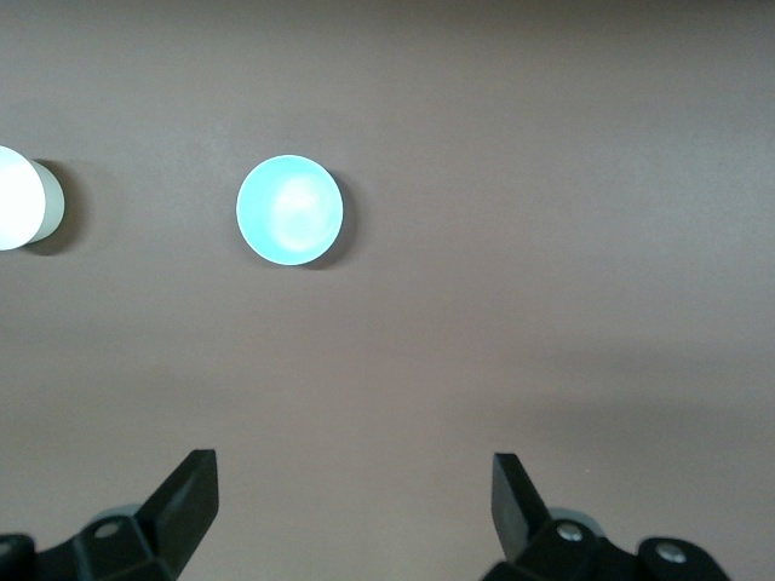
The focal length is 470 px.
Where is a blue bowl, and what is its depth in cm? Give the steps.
Position in the image: (290, 207)
Edge pixels: (241, 186), (338, 234)
Size in the image = sqrt((338 - 241)^2 + (234 - 186)^2) = 108 px
Physical size ≈ 12.2 cm
Depth = focal length * physical size / size in the image = 470 * 12.2 / 108 = 53.1 cm
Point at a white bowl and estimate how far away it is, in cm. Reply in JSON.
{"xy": [16, 197], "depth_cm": 54.3}
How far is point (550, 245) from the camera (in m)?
0.542
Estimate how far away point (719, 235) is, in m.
0.526
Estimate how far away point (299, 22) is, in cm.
53.6
